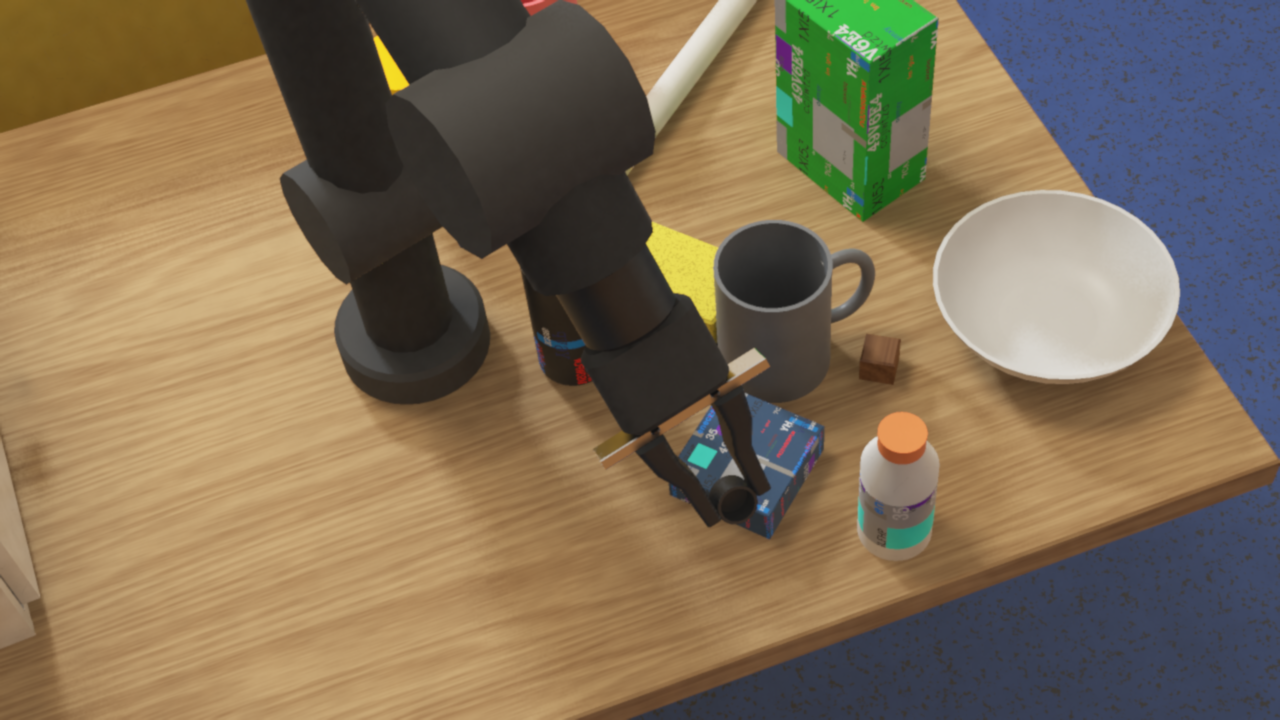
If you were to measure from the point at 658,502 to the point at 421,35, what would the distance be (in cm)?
49.6

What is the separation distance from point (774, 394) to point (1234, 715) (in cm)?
98.7

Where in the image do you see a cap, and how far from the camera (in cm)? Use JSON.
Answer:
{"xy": [733, 499], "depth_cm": 90.1}

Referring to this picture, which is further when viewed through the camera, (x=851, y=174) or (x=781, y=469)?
(x=851, y=174)

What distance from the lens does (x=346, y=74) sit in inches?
41.53

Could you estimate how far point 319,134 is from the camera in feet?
3.556

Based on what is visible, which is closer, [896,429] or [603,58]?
[603,58]

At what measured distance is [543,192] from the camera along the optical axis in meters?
0.771

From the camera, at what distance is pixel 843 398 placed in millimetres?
1241

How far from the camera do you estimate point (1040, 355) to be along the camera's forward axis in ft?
4.087

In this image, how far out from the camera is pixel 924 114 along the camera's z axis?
129.2cm

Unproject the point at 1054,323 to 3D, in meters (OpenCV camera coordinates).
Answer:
(0.294, -0.026, 1.261)

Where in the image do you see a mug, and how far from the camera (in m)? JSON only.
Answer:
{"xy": [781, 281], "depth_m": 1.254}

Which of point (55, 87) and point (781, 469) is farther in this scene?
point (55, 87)

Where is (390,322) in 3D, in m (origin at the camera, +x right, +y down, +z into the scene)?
(-0.171, -0.026, 1.221)

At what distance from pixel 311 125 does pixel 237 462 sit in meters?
0.283

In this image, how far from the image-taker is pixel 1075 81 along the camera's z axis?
2540 millimetres

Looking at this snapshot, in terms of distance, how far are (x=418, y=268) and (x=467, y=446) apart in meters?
0.135

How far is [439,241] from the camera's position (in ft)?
4.440
